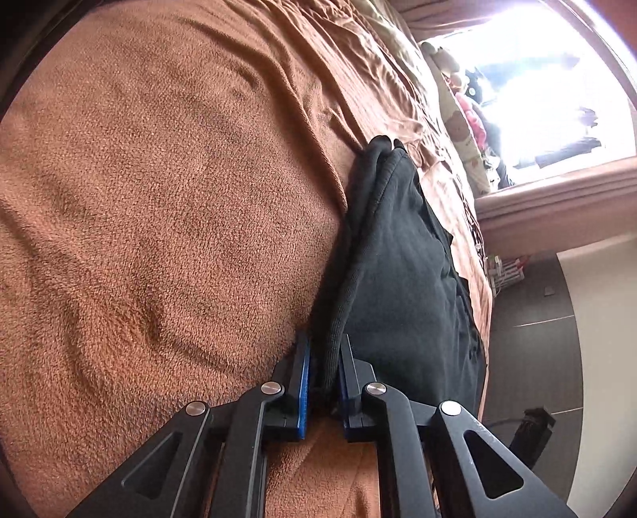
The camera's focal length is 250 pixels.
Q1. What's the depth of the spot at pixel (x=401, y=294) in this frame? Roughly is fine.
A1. about 0.22 m

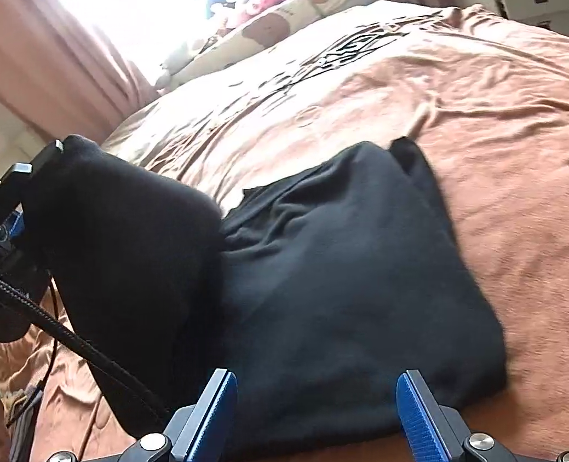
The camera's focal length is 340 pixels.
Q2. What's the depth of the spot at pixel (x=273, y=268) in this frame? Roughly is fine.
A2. about 0.27 m

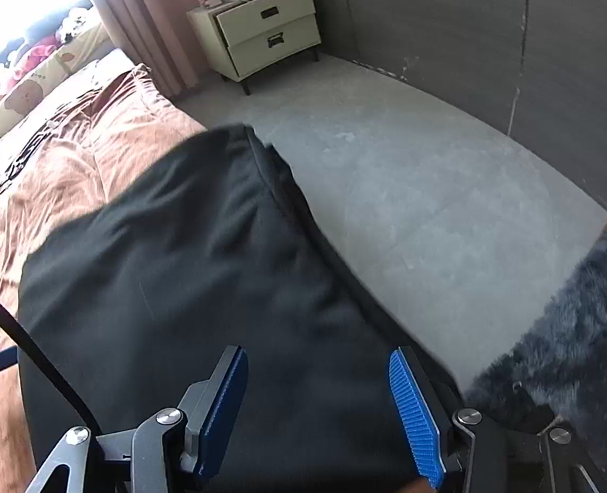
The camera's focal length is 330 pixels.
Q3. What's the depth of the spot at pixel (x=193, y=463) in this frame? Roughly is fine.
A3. about 0.06 m

